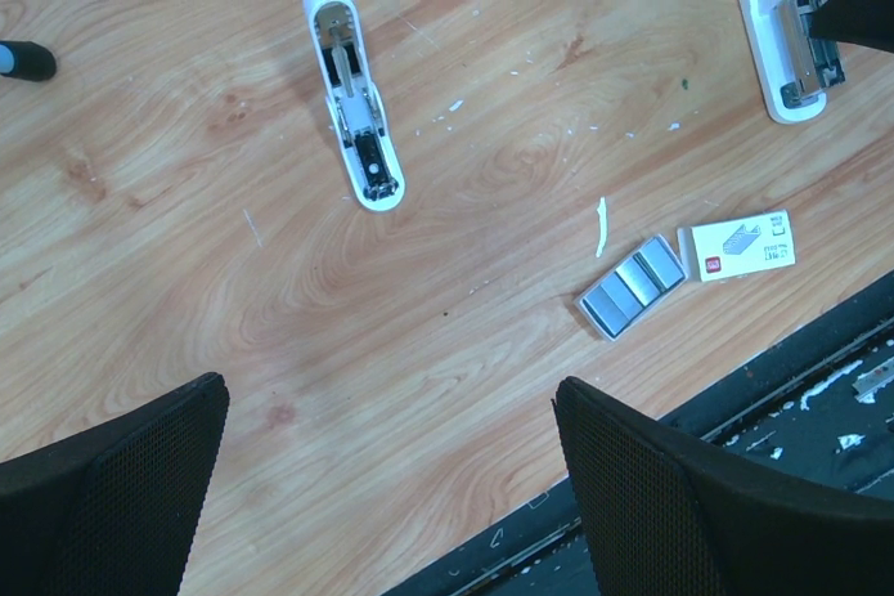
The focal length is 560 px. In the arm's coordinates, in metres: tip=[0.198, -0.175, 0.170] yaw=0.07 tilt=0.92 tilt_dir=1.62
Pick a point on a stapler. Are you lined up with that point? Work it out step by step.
Stapler: pixel (353, 99)
Where the gripper would land if lowered straight down: (384, 361)
Error right in the picture ~ -0.019 m
Error up in the picture ~ 0.135 m
Picture right, in the arm's axes = (cos(yaw), sin(yaw)) = (cos(0.07), sin(0.07)) = (0.998, 0.070)
Picture up, in the arm's axes = (-sin(yaw), cos(yaw)) = (-0.070, 0.998)
Move = error right * picture right + error up * picture up = -0.019 * (0.998, 0.070) + 0.135 * (-0.070, 0.998) = (-0.028, 0.133) m
Target = tip + move = (0.198, -0.175) + (-0.028, 0.133) = (0.170, -0.042) m
Length of the move = sqrt((-0.028)**2 + 0.133**2) = 0.136 m
Lined up (within 0.02 m)? 0.136 >= 0.02, so no
